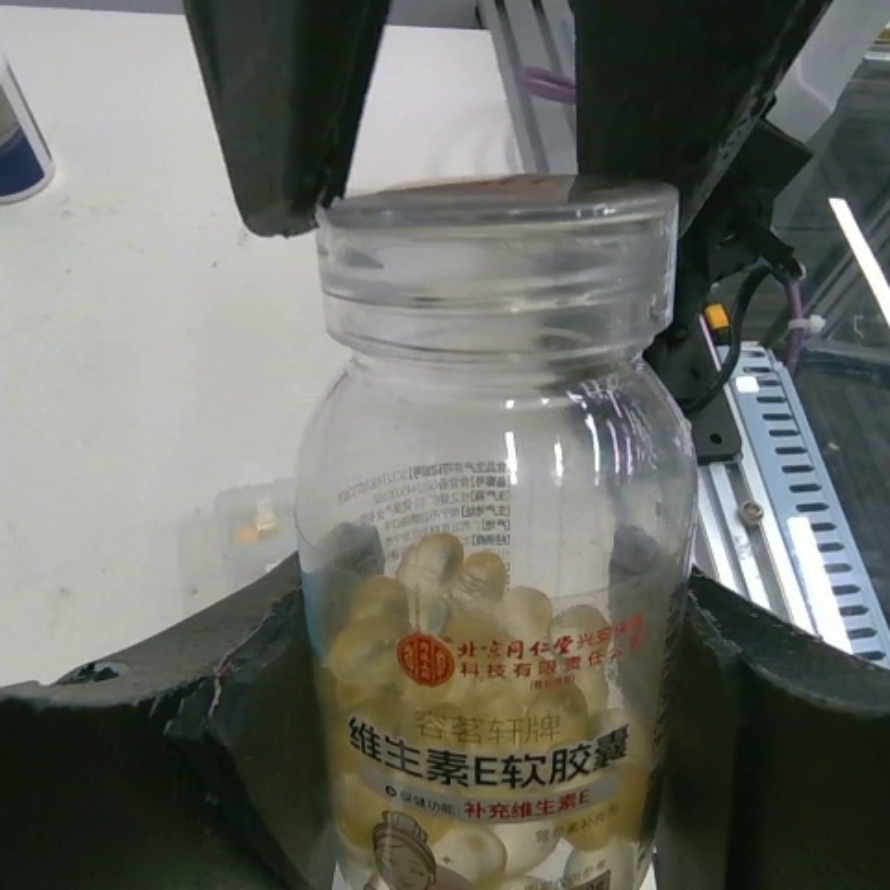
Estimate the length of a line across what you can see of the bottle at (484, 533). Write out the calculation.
Real size: about 4.9 cm
Endpoints: (299, 533), (692, 533)
Apparent size = 692 - 299 = 393 px
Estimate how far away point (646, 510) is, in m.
0.084
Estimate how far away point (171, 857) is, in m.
0.067
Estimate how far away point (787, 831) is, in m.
0.064
